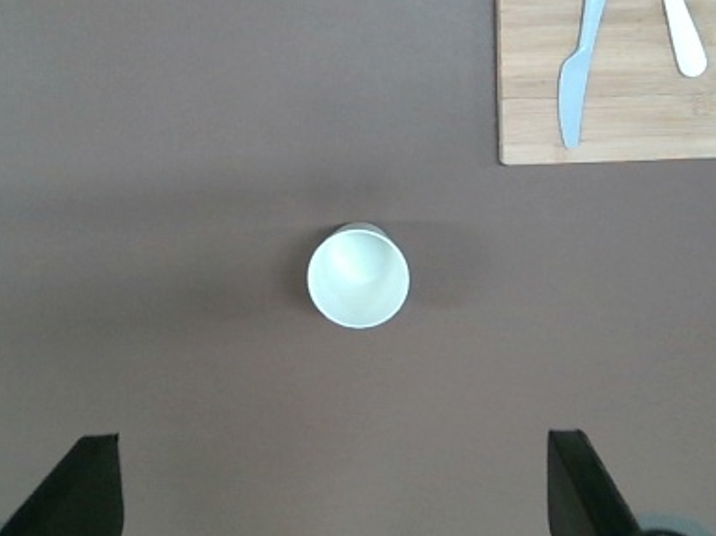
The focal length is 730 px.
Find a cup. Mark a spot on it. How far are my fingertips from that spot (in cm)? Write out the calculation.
Where the fingertips would meet: at (334, 443), depth ≈ 16.4 cm
Cup: at (359, 275), depth ≈ 59.9 cm
Ahead = object depth - fingertip depth = 59.9 - 16.4 = 43.5 cm
Right of the fingertips ≈ -0.8 cm
Down from the fingertips ≈ 1.9 cm
Total distance = √(ahead² + right² + down²) = √(43.5² + (-0.8)² + 1.9²) = 43.5 cm
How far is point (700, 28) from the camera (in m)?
0.60
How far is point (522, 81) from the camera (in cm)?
59.7
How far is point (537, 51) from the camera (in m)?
0.59
